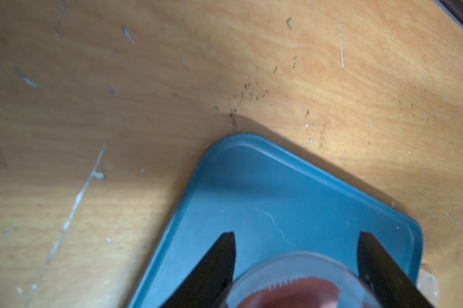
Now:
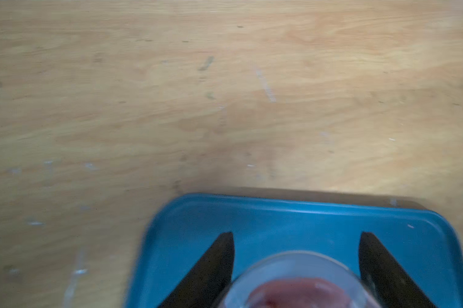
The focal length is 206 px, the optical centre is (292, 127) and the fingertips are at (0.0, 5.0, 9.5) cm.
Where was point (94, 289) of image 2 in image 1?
[114, 202]
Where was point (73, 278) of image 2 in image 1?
[88, 180]
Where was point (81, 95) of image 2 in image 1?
out of view
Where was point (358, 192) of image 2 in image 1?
[376, 188]
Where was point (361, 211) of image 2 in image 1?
[374, 204]
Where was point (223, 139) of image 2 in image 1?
[290, 84]
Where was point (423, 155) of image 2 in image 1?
[421, 175]
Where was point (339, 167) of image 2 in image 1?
[370, 160]
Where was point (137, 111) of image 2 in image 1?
out of view
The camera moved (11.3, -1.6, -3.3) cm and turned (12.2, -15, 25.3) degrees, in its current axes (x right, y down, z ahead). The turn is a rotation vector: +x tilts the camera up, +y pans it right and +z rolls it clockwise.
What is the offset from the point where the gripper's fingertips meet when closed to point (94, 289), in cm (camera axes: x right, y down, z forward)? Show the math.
In image 1: (114, 202)
Lens distortion: small
Corrected for the turn = (114, 202) rotated by (-12.2, 15, -25.3) degrees = (229, 298)
Disparity in x = 229 - 94 = 135 px
Pixels from centre = 229 - 292 = -63 px
Depth = (focal length · move right - pixels from centre · move ahead) / disparity = (206 · 11.3 - (-63) · (-3.3)) / 135 = (2327.8 - 207.9) / 135 = 2119.9 / 135 = 15.7 cm
Right of the camera ≈ -15.2 cm
Down from the camera ≈ 11.6 cm
Offset = (right, down, depth) - fingertips = (-15.2, 11.6, 15.7) - (0.0, 5.0, 9.5) = (-15.2, 6.6, 6.2) cm
Between the fingers? no
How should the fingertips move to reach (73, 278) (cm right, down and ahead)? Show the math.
In image 1: (88, 180)
Lens distortion: small
Corrected for the turn = (88, 180) rotated by (-12.2, 15, -25.3) degrees = (203, 283)
Disparity in x = 203 - 73 = 130 px
Pixels from centre = 203 - 292 = -89 px
Depth = (focal length · move right - pixels from centre · move ahead) / disparity = (206 · 11.3 - (-89) · (-3.3)) / 130 = (2327.8 - 293.7) / 130 = 2034.1 / 130 = 15.6 cm
Right of the camera ≈ -16.7 cm
Down from the camera ≈ 10.7 cm
Offset = (right, down, depth) - fingertips = (-16.7, 10.7, 15.6) - (0.0, 5.0, 9.5) = (-16.7, 5.7, 6.1) cm
Between the fingers? no
